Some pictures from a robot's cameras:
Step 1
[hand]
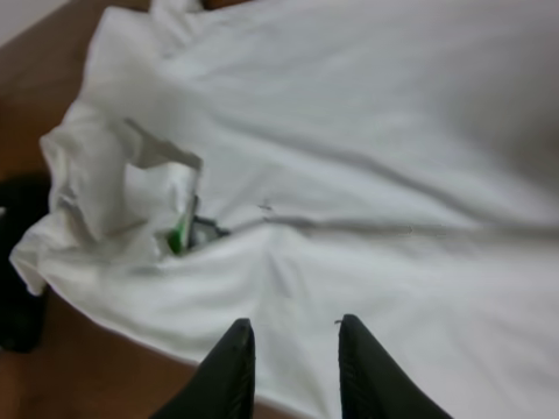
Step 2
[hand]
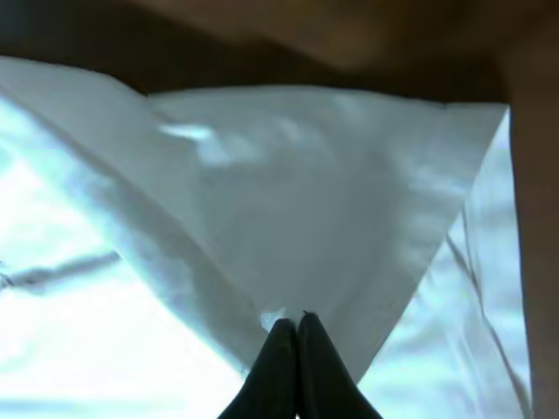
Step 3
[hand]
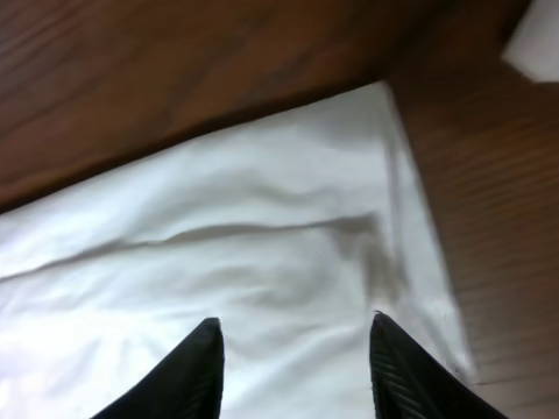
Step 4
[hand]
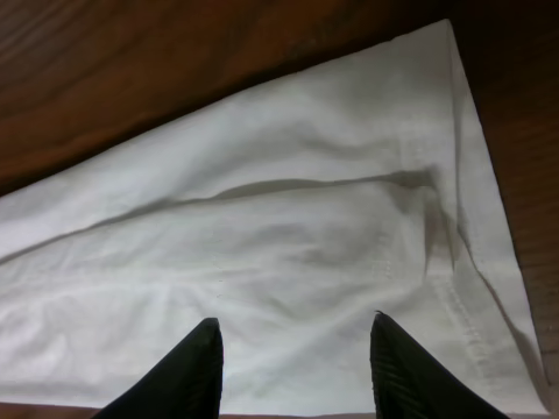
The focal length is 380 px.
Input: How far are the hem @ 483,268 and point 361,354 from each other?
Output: approx. 77 mm
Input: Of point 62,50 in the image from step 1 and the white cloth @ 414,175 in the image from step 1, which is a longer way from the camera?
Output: point 62,50 in the image from step 1
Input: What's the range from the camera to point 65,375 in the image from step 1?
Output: approx. 423 mm
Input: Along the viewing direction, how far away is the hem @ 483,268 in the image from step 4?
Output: approx. 156 mm
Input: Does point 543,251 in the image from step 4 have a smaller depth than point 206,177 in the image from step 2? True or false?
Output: true
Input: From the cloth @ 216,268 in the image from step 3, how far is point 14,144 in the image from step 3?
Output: approx. 138 mm
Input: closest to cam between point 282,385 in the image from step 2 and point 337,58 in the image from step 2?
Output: point 282,385 in the image from step 2
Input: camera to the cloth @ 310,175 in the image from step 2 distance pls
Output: approx. 175 mm
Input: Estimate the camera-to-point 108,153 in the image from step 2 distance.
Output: approx. 200 mm
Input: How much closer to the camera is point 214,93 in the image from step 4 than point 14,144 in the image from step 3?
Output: 37 mm
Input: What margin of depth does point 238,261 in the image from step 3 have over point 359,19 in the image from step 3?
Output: approx. 45 mm
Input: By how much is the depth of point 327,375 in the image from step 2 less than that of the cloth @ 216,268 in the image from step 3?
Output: 133 mm
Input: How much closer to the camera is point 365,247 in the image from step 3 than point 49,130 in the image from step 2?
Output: 31 mm
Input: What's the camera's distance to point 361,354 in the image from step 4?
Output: approx. 194 mm
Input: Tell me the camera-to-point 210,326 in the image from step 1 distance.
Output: approx. 314 mm
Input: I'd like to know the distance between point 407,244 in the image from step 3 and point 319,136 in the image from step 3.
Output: approx. 61 mm
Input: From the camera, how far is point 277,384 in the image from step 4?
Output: approx. 225 mm
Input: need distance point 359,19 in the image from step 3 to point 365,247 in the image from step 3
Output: approx. 95 mm
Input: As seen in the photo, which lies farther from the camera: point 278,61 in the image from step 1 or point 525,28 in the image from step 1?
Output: point 278,61 in the image from step 1
